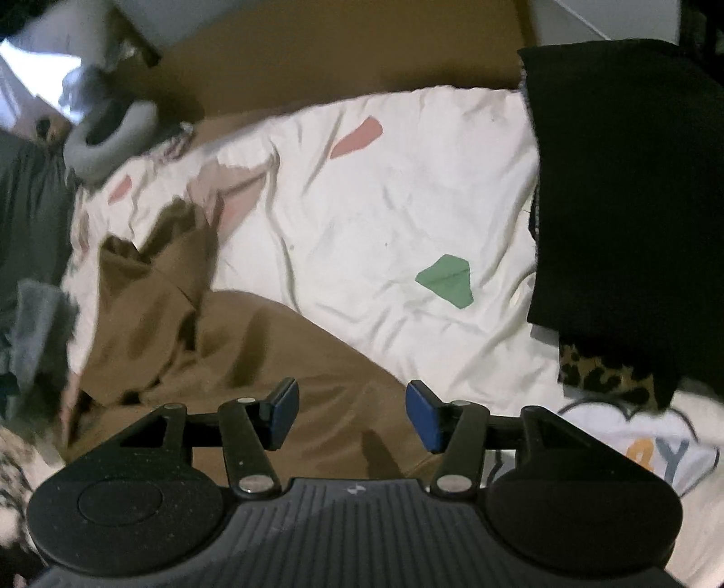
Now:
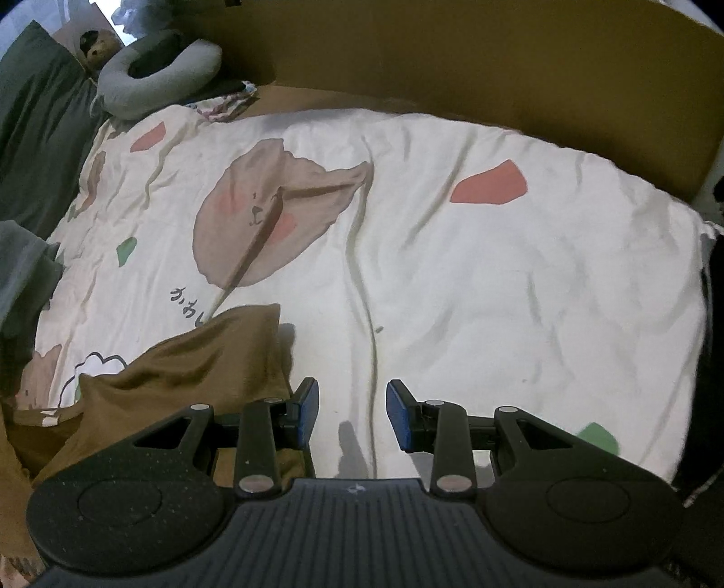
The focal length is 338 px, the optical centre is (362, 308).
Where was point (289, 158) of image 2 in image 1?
[223, 168]
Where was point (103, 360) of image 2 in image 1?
hidden
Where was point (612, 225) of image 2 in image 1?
[448, 129]
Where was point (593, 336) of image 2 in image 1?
[434, 204]
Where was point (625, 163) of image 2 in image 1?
[465, 82]
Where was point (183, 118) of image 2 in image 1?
[142, 166]
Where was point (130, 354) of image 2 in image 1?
hidden
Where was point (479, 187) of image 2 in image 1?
[350, 142]
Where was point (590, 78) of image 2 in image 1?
[410, 32]
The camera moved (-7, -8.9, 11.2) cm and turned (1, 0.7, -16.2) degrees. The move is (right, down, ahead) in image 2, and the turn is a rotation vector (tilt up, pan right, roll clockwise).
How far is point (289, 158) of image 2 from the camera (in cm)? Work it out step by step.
Same point in image 1: (223, 168)
Lens distortion: too large to triangulate
Depth by eye ~ 35.0 cm
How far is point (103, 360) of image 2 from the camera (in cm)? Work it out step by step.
Same point in image 1: hidden, so can't triangulate
Depth by eye ~ 28.5 cm
